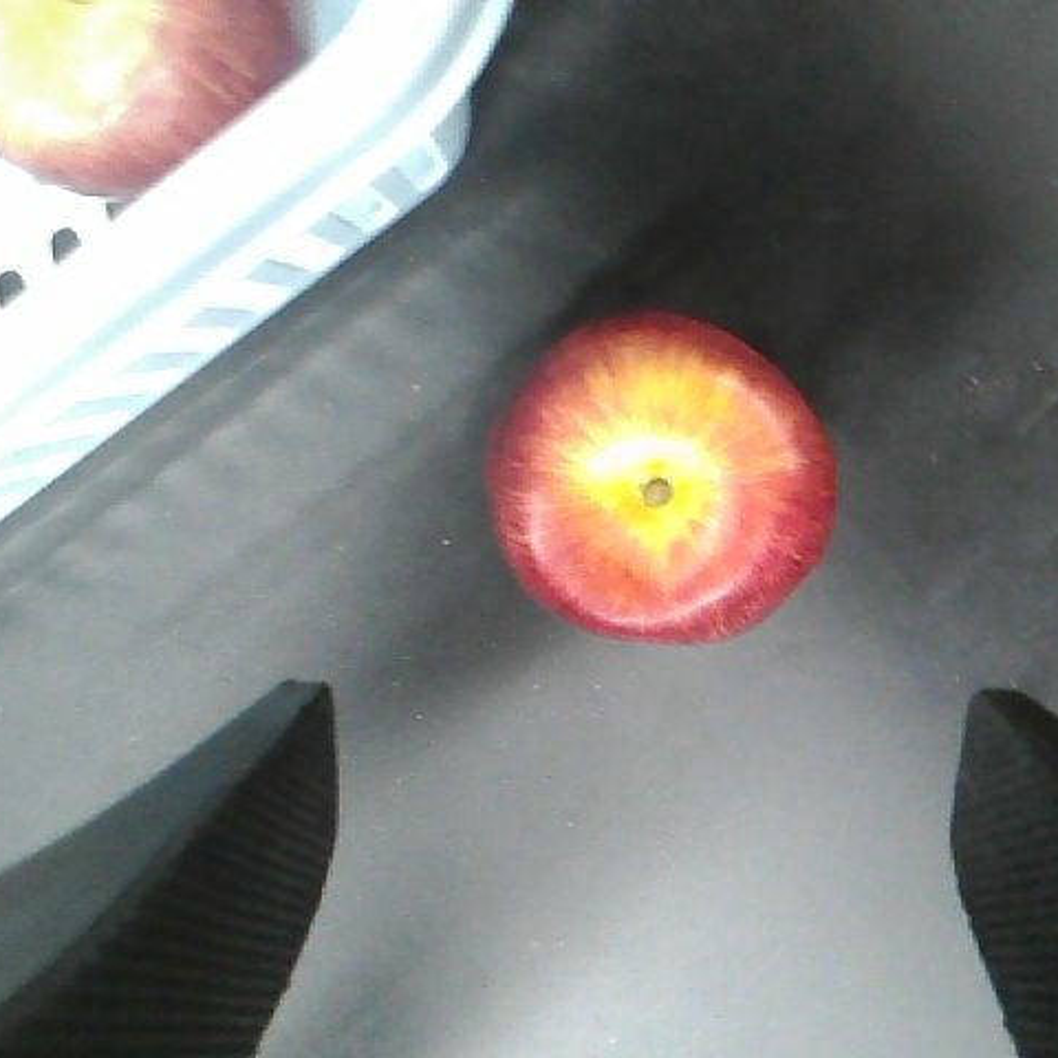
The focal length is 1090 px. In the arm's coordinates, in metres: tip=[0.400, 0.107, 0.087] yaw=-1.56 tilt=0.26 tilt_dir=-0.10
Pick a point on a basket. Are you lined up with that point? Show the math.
Basket: pixel (91, 307)
Spot straight below the gripper: (636, 572)
Offset right in the image ≈ -0.075 m
Offset up in the image ≈ 0.050 m
Image right, in the arm's axes = (cos(yaw), sin(yaw)) = (cos(-1.56), sin(-1.56)) = (0.011, -1.000)
Image up, in the arm's axes = (-sin(yaw), cos(yaw)) = (1.000, 0.011)
Move = offset right · image right + offset up · image up = -0.075 · (0.011, -1.000) + 0.050 · (1.000, 0.011) = (0.049, 0.076) m
Goal = tip + move = (0.400, 0.107) + (0.049, 0.076) = (0.449, 0.183) m
Length of the move = √(0.049² + 0.076²) = 0.090 m
Lined up (within 0.02 m)? 0.090 ≥ 0.02, so no
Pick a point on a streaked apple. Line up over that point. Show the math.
Streaked apple: pixel (664, 472)
Spot straight below the gripper: (636, 572)
Offset right in the image ≈ 0.005 m
Offset up in the image ≈ 0.022 m
Image right, in the arm's axes = (cos(yaw), sin(yaw)) = (cos(-1.56), sin(-1.56)) = (0.011, -1.000)
Image up, in the arm's axes = (-sin(yaw), cos(yaw)) = (1.000, 0.011)
Move = offset right · image right + offset up · image up = 0.005 · (0.011, -1.000) + 0.022 · (1.000, 0.011) = (0.022, -0.005) m
Goal = tip + move = (0.400, 0.107) + (0.022, -0.005) = (0.422, 0.102) m
Length of the move = √(0.022² + (-0.005)²) = 0.023 m
Lined up before moving (within 0.02 m)? 0.023 ≥ 0.02, so no
